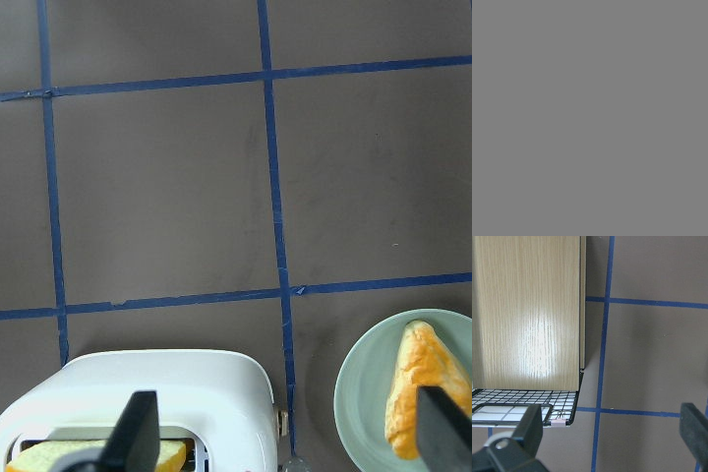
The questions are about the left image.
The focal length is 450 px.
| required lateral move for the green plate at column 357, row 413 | right |
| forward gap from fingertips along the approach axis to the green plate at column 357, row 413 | 32.0 centimeters |
